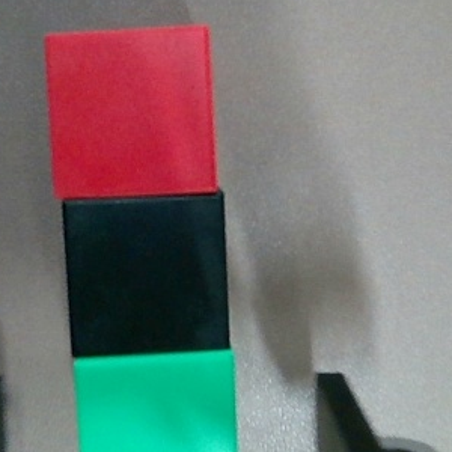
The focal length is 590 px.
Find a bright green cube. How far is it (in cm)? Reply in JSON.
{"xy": [155, 412], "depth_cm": 12.4}
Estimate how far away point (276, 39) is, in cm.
15.5
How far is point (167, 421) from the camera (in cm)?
12.4
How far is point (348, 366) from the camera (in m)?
0.160
